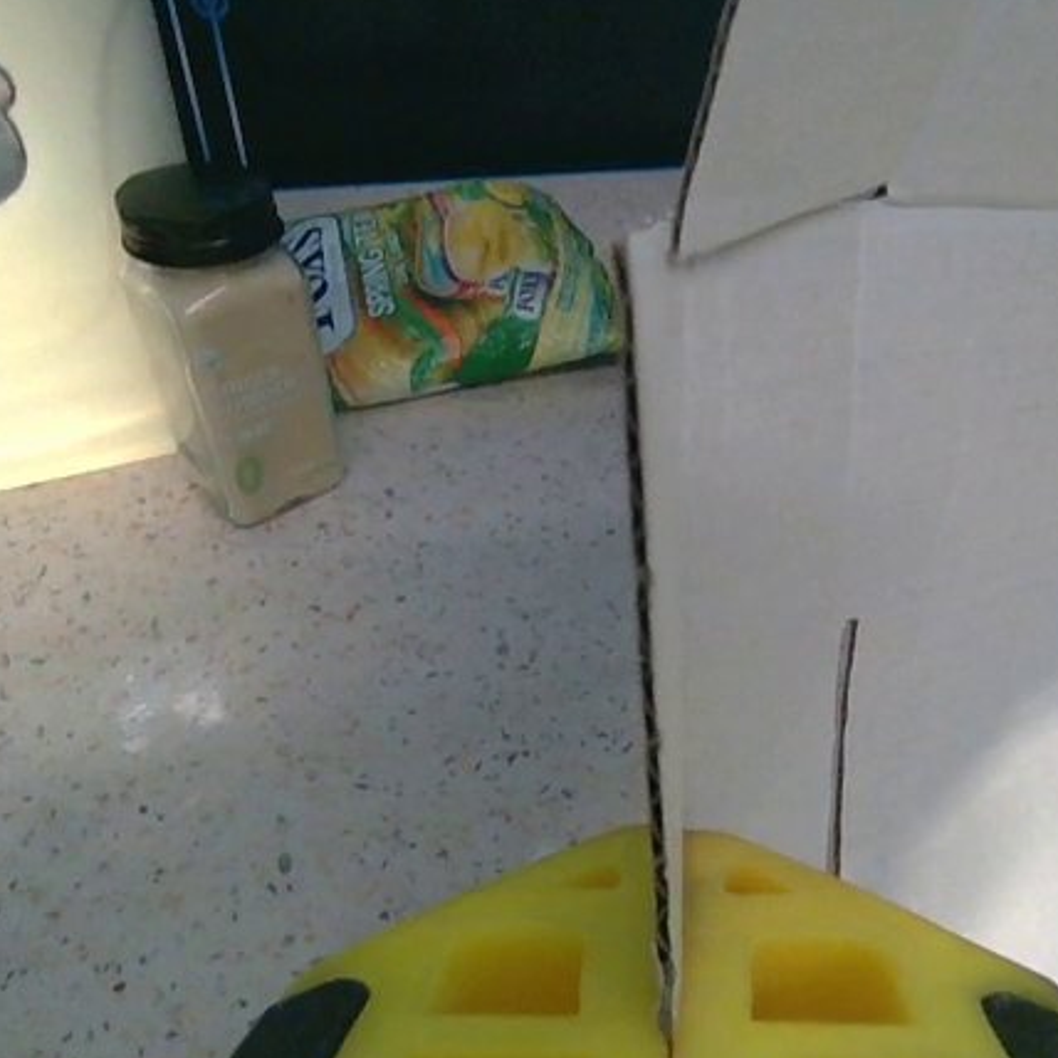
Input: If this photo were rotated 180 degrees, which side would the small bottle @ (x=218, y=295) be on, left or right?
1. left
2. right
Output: 2.
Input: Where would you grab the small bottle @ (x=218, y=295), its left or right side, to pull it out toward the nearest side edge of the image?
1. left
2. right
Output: 1.
